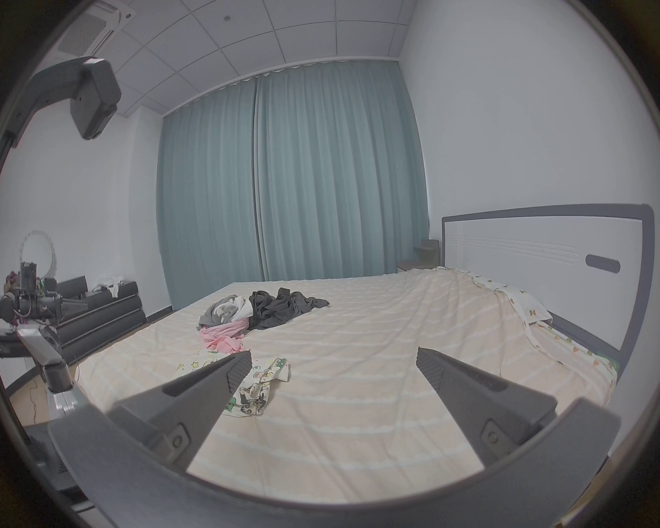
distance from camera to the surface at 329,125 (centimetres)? 153.4 centimeters
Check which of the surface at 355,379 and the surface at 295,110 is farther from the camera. the surface at 295,110
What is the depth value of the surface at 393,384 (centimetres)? 37.1 centimeters
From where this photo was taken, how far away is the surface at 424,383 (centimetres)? 34.0 centimeters
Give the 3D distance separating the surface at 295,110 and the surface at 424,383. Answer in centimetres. 233.6 centimeters
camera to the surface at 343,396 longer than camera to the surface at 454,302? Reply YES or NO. NO
